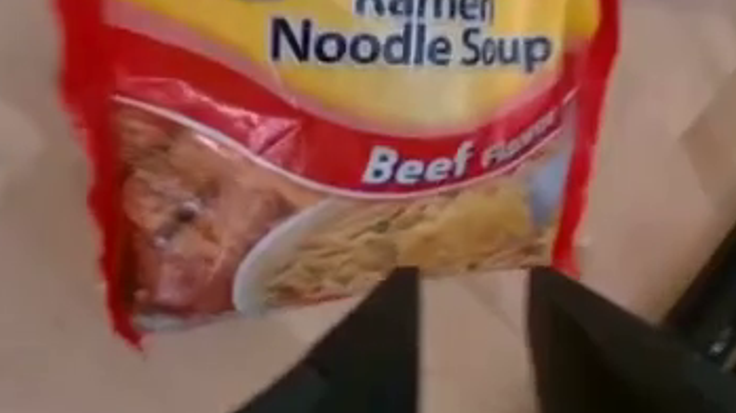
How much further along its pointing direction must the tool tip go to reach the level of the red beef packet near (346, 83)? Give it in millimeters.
About 50 millimeters
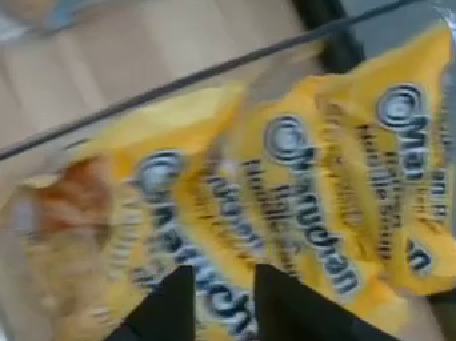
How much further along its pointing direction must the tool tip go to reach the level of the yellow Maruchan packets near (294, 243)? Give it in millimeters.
About 95 millimeters
